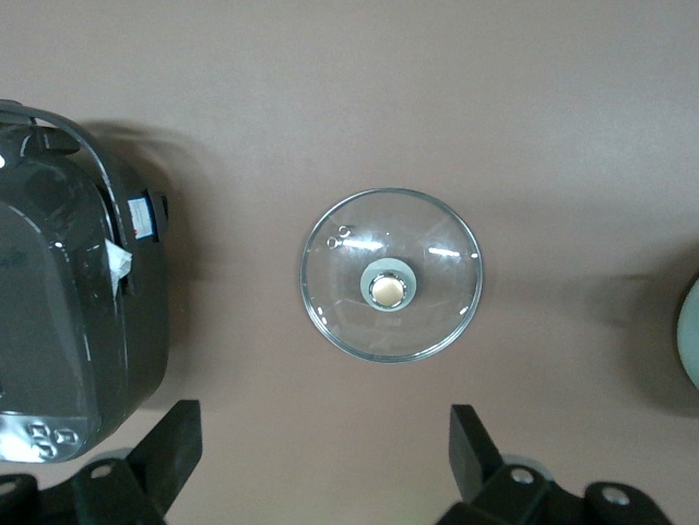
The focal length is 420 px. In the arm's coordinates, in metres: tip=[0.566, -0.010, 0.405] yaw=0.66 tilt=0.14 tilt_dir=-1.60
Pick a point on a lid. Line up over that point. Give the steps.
Lid: at (391, 265)
Spot straight below the gripper: (372, 254)
Gap right in the picture ≈ 0.025 m
Gap up in the picture ≈ -0.009 m
Picture right, in the arm's axes = (cos(yaw), sin(yaw)) = (cos(0.66), sin(0.66)) = (0.790, 0.613)
Picture up, in the arm's axes = (-sin(yaw), cos(yaw)) = (-0.613, 0.790)
Move = gap right × picture right + gap up × picture up = 0.025 × (0.790, 0.613) + (-0.009) × (-0.613, 0.790) = (0.025, 0.008) m
Target = tip + move = (0.566, -0.010) + (0.025, 0.008) = (0.591, -0.002) m
Length of the move = √(0.025² + 0.008²) = 0.026 m
Lined up before moving (within 0.02 m)? 0.026 ≥ 0.02, so no
